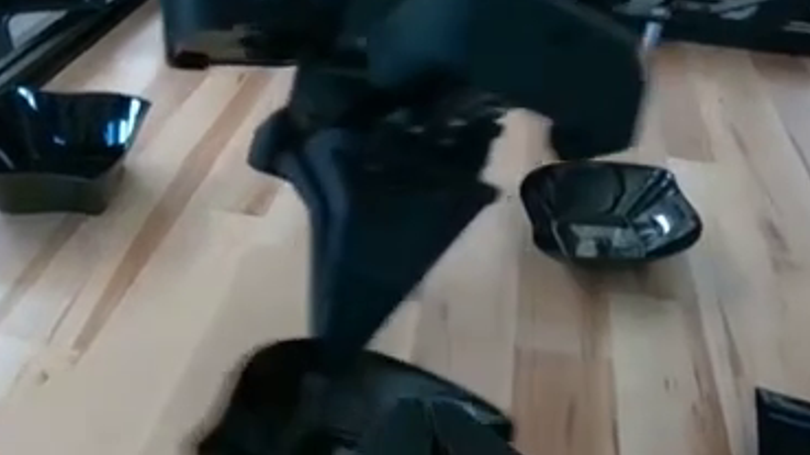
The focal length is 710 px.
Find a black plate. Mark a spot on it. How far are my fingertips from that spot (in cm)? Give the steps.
Where the fingertips would meet: pixel (437, 442), depth: about 11.0 cm
Black plate: pixel (613, 214), depth: about 37.2 cm
Forward = object depth - fingertip depth = 37.2 - 11.0 = 26.2 cm
Right of the fingertips: about 11.7 cm
Down from the fingertips: about -7.3 cm
Straight-line distance = sqrt(forward^2 + right^2 + down^2) = sqrt(26.2^2 + 11.7^2 + (-7.3)^2) = 29.6 cm
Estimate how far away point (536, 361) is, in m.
0.316
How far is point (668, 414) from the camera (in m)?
0.298
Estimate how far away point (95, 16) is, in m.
0.540
